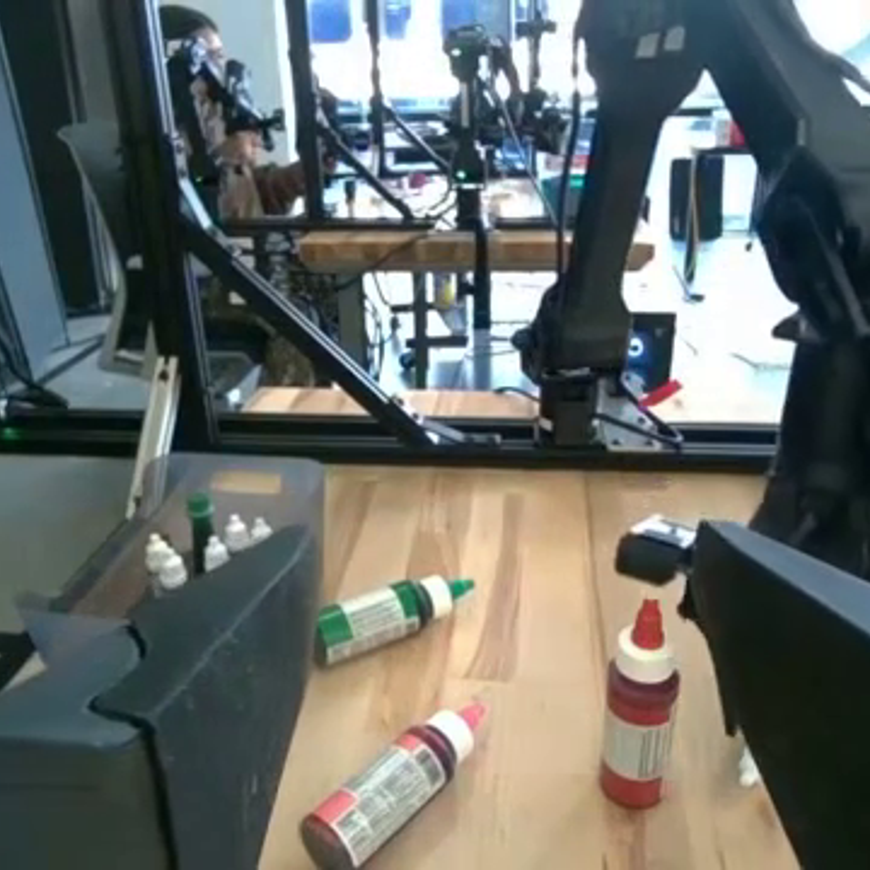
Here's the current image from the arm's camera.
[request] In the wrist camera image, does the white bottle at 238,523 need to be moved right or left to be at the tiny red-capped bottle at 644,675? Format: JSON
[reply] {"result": "right"}
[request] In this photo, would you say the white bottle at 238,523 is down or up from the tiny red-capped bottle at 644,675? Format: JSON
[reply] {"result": "up"}
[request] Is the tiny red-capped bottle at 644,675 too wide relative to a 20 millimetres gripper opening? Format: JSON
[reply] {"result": true}
